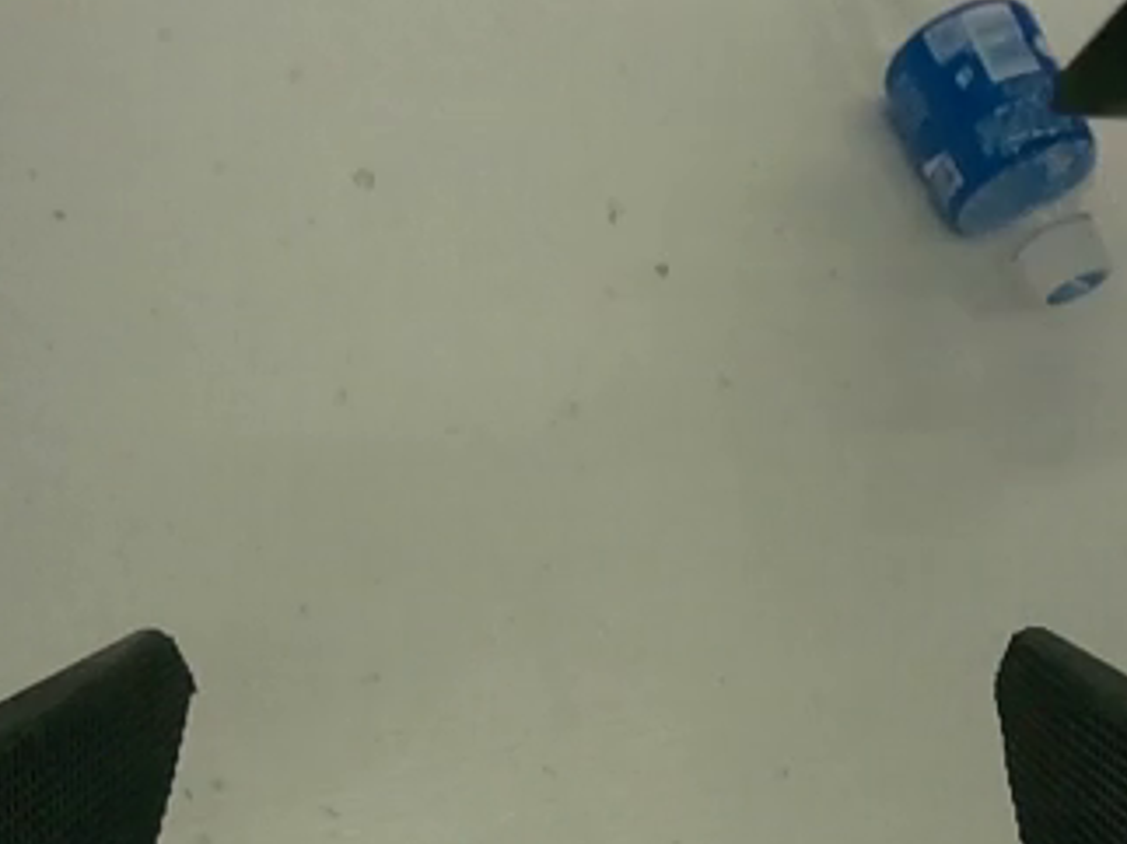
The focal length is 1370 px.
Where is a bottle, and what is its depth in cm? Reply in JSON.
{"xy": [950, 43], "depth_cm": 51.5}
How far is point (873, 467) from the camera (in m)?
0.486
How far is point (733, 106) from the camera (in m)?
0.533
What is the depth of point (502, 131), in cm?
48.7
